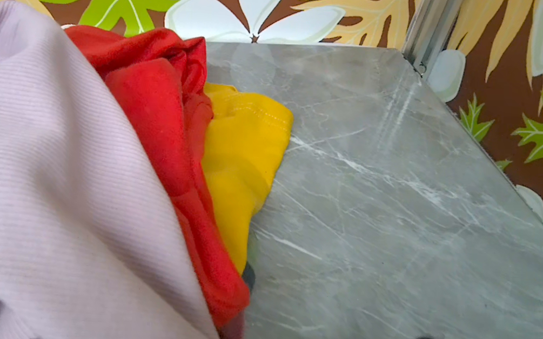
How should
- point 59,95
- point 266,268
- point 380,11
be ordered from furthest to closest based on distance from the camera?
point 380,11 → point 266,268 → point 59,95

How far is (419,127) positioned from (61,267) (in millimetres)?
340

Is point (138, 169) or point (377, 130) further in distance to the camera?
point (377, 130)

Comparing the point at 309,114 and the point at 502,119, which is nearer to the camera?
the point at 309,114

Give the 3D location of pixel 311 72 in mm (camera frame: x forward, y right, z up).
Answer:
(410, 43, 102)

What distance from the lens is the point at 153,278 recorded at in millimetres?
121

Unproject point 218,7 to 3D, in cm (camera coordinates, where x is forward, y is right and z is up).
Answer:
(44.5, -6.7, 19.1)

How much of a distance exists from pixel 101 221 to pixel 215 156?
138 mm

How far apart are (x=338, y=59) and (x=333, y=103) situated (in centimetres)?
9.4

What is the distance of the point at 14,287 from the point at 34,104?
59mm

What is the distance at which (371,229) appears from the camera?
0.27m

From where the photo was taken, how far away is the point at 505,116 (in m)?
0.41

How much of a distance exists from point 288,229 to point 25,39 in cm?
18.4

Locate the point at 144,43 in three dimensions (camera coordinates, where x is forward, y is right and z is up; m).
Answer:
(0.258, -0.095, 0.088)

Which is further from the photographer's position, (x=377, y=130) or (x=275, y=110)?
(x=377, y=130)

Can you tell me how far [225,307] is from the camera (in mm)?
142

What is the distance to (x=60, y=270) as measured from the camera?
0.09 metres

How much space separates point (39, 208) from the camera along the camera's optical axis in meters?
0.09

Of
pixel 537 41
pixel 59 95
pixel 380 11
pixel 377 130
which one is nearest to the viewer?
pixel 59 95

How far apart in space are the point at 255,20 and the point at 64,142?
39.5cm

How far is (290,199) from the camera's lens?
273 mm

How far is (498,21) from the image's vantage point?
416 millimetres

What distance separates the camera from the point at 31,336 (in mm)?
88
